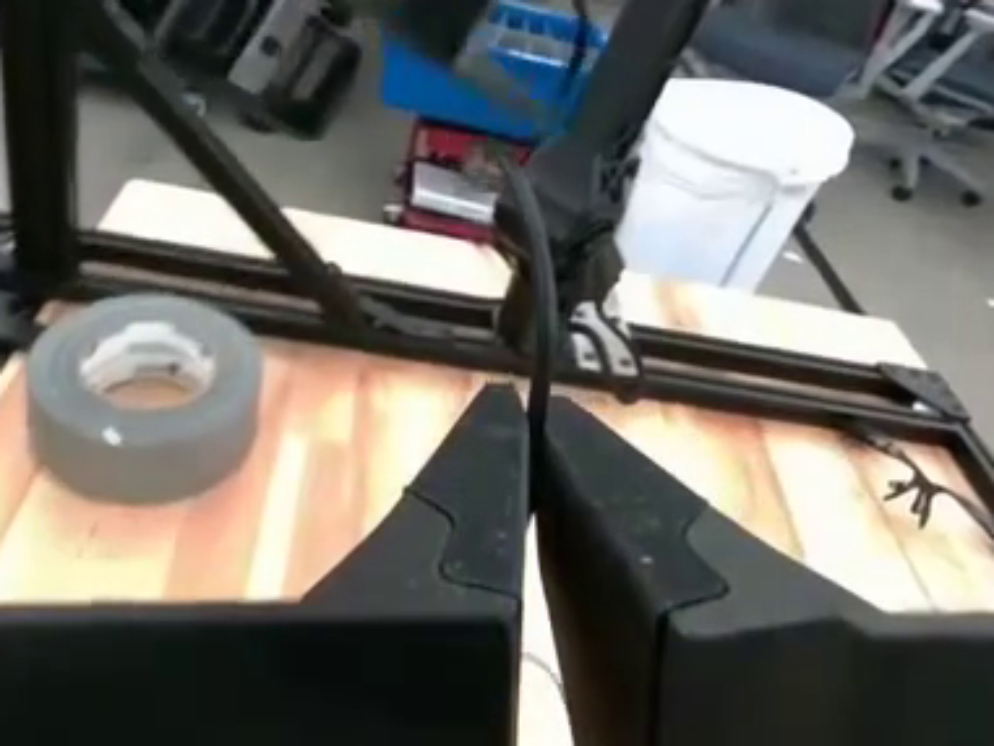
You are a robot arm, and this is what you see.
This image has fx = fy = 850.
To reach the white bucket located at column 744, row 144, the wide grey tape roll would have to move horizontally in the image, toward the right.
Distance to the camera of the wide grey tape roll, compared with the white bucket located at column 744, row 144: closer.
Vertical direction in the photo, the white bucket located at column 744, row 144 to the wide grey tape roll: down.
